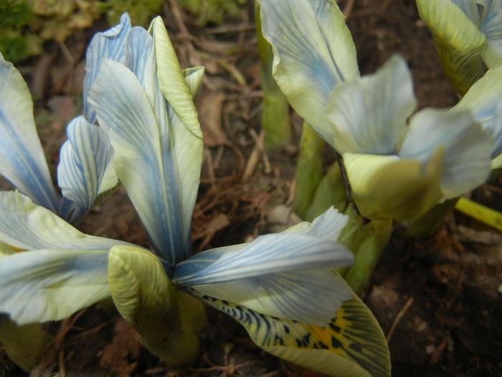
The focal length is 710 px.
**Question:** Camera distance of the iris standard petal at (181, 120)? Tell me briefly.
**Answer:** The camera is 13.9 cm from the iris standard petal at (181, 120).

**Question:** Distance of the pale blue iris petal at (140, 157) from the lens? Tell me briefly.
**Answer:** 13.7 cm from the camera.

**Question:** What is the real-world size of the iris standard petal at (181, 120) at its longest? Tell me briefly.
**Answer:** That's around 4.6 cm.

